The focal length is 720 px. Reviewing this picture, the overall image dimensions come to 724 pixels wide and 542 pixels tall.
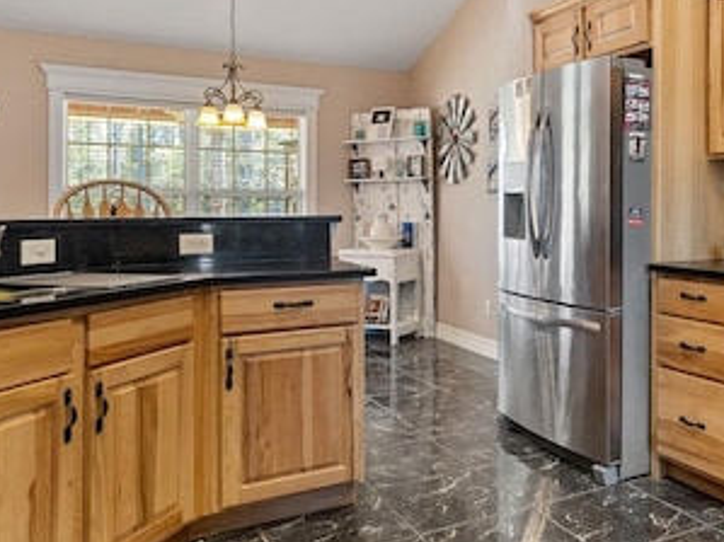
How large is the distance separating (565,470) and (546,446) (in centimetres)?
27

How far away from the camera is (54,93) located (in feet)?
19.3

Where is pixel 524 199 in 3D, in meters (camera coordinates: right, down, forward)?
(0.78, -0.34, 3.38)

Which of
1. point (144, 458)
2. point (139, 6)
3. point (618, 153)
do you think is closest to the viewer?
point (144, 458)

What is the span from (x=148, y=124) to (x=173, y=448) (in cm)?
432

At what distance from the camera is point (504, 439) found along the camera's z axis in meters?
3.56

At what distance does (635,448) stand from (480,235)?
9.11 feet

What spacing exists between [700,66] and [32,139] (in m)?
4.84

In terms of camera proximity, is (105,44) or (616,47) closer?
(616,47)

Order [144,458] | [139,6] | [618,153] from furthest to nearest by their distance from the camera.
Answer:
[139,6], [618,153], [144,458]

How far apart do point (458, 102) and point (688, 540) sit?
4187 millimetres

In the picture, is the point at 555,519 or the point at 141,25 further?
the point at 141,25

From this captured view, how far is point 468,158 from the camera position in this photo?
5676 mm

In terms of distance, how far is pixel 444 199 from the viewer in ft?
20.0

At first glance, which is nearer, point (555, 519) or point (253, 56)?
point (555, 519)

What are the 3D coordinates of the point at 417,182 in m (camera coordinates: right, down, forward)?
(0.50, -0.77, 6.29)

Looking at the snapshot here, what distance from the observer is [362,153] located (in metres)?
6.73

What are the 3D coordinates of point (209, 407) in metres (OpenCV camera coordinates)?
(-0.48, 0.44, 2.61)

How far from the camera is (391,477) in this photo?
123 inches

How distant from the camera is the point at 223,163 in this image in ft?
21.5

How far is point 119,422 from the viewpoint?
2.30 meters

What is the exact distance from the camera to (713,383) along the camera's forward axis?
2.60m

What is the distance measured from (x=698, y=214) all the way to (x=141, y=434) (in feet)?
7.60
